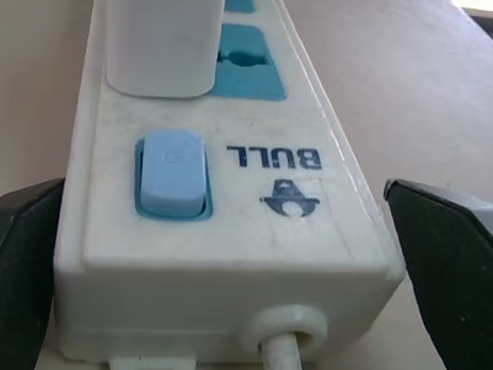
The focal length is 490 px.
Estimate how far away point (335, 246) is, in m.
0.084
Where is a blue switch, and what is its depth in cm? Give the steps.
Pixel: (172, 176)
Edge pixels: (140, 173), (205, 173)
Size in the image = 205 - 140 = 65 px
Actual size ≈ 1.1 cm
Depth = focal length · actual size / size in the image = 490 · 1.1 / 65 = 8.3 cm
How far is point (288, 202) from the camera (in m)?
0.086
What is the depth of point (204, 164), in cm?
8.7
